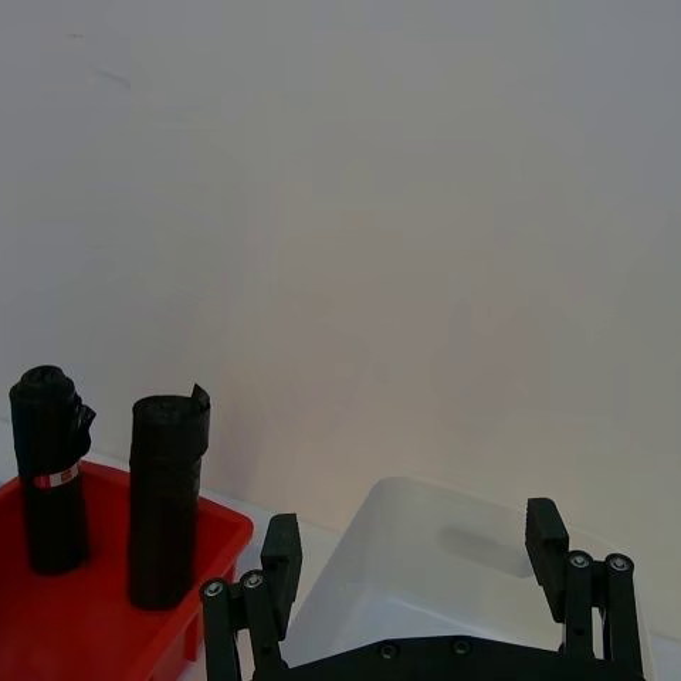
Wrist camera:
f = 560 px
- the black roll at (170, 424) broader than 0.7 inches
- Yes
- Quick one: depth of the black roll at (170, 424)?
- ~14 inches
